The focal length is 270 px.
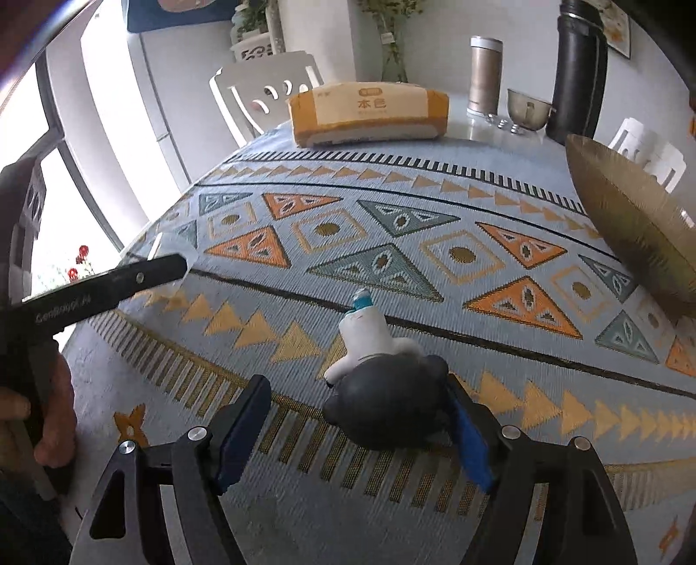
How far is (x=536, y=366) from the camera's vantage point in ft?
0.387

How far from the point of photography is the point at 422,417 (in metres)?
0.090

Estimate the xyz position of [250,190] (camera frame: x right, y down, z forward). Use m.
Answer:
(-0.106, -0.124, 0.249)

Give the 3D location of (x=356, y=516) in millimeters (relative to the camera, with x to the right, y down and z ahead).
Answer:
(2, 88, 88)

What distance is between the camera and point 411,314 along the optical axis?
0.145 metres

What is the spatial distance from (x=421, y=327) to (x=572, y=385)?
0.322ft

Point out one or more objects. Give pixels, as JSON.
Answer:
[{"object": "golden bowl", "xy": [635, 231]}, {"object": "metal cup", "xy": [527, 108]}]

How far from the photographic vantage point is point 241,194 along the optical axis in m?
0.247

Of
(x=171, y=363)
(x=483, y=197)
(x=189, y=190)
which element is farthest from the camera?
(x=189, y=190)

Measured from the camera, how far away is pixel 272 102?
0.524m

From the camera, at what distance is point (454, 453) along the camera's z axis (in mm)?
100

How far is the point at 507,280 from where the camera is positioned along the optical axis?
0.502ft

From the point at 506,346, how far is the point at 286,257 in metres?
0.151

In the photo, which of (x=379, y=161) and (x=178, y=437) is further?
(x=379, y=161)

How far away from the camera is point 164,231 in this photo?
229mm

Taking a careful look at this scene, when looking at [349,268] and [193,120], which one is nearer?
[349,268]

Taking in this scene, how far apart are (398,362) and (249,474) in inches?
3.39

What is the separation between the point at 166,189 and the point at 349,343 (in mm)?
1081
